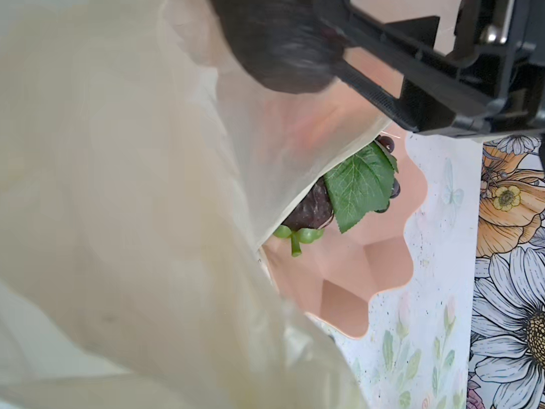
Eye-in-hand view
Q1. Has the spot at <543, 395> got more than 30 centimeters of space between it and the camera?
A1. yes

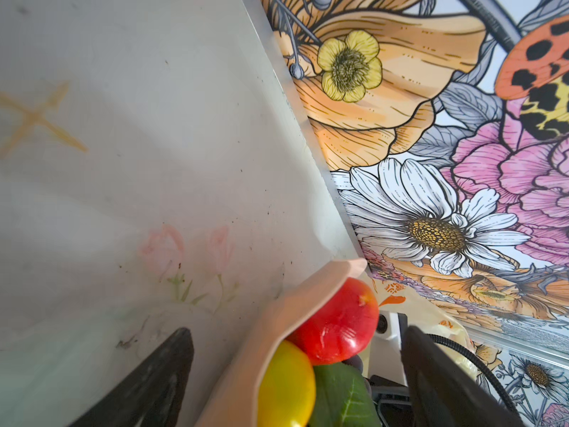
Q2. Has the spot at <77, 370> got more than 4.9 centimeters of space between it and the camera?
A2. yes

